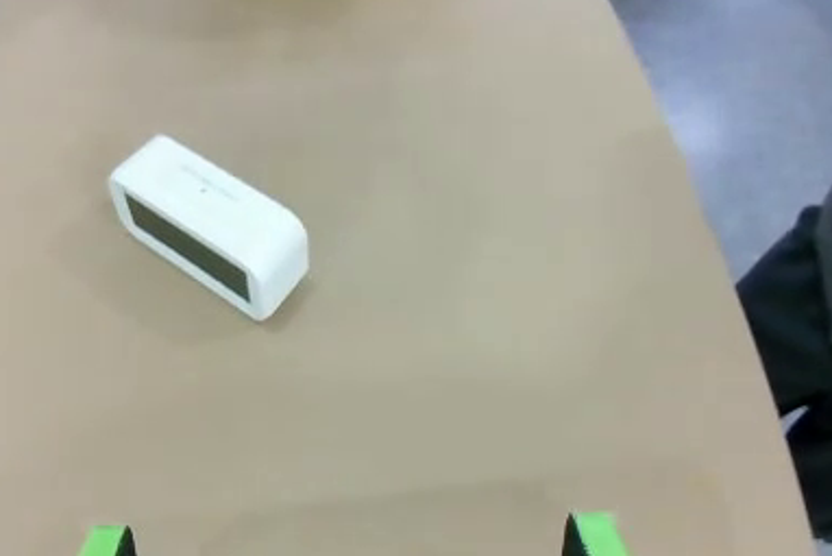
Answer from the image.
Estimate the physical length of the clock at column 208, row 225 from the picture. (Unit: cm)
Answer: 14.0 cm
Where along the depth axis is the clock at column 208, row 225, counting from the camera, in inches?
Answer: 19.0 in
